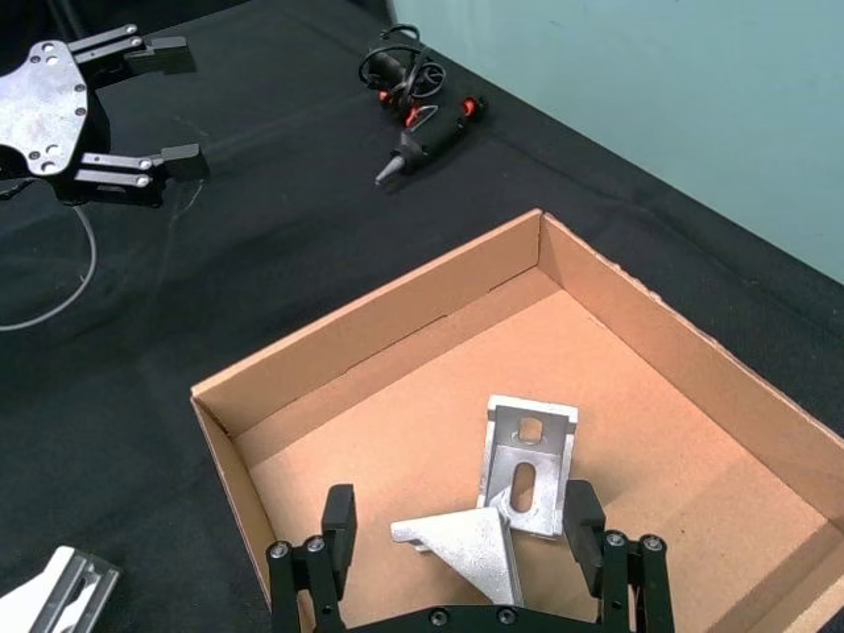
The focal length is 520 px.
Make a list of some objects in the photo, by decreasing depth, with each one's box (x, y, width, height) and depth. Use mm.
1. cardboard box: [193, 211, 651, 422], 265 mm
2. silver metal bracket: [477, 396, 101, 142], 224 mm
3. silver metal bracket: [0, 546, 120, 87], 195 mm

